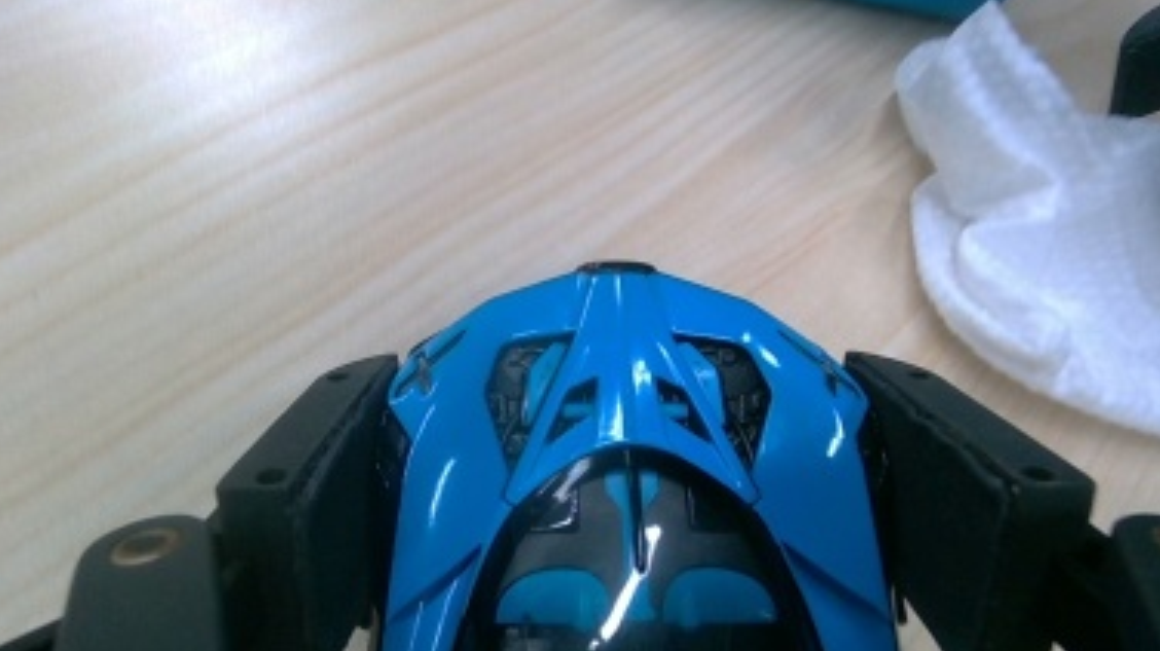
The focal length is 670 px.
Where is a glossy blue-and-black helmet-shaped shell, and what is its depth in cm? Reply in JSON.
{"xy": [633, 578], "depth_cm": 6.8}
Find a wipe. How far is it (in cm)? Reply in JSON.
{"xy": [1062, 263], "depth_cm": 14.5}
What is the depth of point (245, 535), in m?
0.07
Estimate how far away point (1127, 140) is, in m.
0.14
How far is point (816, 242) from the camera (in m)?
0.16
